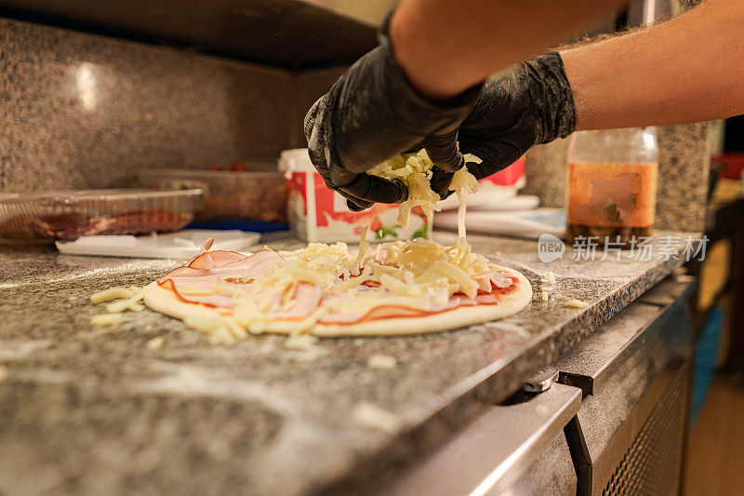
Query: What is the true length of the plastic container near <333, 209>, not its size in pixels?
Result: The physical length of the plastic container near <333, 209> comes to roughly 21.5 cm.
Query: What's the minimum gripper opening that fits around the glass jar?
Result: Width-wise, the glass jar comes in at 11.4 cm.
Query: How far should the jaws open to grab the black latex glove near <374, 127>?
Result: The black latex glove near <374, 127> is approximately 9.9 cm in width.
Query: Whats the length of the round pizza base
Result: The span of the round pizza base along its longest direction is 28.9 cm.
